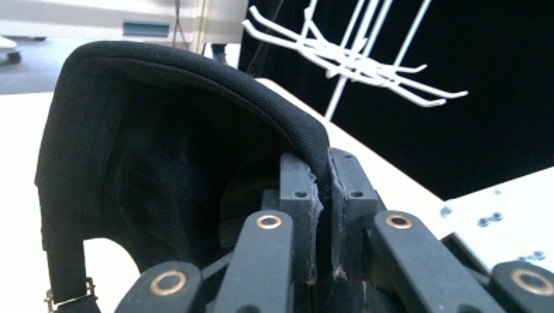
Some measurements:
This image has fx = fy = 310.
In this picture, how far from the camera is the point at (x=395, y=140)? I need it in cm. About 124.3 centimetres.
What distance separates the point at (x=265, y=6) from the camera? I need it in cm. The depth is 142.1 centimetres.
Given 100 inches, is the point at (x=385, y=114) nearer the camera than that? Yes.
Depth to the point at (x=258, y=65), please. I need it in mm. Close to 1484 millimetres.
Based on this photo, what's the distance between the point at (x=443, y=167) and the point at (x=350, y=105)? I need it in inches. About 17.6 inches, straight-line.
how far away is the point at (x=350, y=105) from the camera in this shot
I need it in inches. Approximately 52.1 inches.
